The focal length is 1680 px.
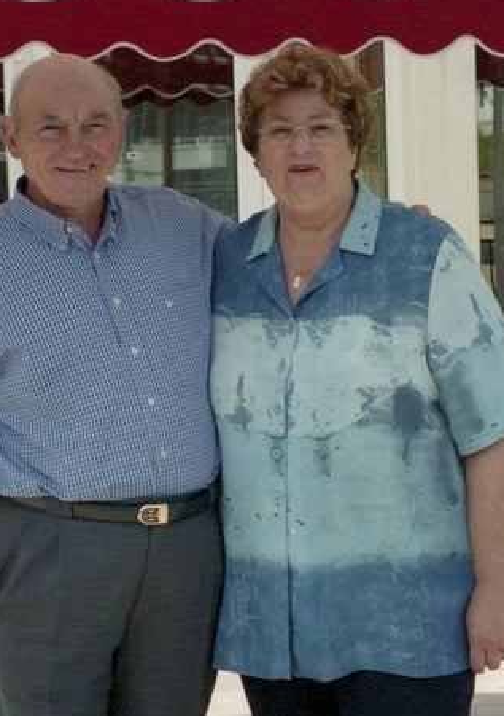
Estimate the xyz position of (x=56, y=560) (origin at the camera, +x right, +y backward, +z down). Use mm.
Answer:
(-313, -2718, 324)

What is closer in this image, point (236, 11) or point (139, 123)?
point (236, 11)

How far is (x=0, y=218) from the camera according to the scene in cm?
280

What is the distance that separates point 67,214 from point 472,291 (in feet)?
2.26

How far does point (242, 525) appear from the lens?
2.69 meters

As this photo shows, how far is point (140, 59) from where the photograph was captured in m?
6.95

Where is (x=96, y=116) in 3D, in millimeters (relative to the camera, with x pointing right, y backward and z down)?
(-258, -2771, -398)

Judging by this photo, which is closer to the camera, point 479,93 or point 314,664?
point 314,664

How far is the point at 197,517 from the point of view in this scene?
2.75 metres

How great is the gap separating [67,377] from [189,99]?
441cm

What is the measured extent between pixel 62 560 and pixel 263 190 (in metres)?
4.36

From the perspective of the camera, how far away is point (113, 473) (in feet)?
8.78

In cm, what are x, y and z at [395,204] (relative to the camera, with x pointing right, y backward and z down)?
(23, -275, -25)

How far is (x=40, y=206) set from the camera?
2.82 m

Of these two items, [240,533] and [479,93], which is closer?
[240,533]

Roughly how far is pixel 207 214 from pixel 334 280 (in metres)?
0.42

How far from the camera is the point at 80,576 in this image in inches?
107

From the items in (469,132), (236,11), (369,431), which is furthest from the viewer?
(469,132)

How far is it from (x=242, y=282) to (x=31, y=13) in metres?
0.72

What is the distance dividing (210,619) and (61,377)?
0.48m

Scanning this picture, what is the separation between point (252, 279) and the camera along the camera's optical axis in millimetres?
2708

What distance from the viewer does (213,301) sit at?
9.10 ft

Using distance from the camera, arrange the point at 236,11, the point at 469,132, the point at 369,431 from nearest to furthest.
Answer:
1. the point at 369,431
2. the point at 236,11
3. the point at 469,132
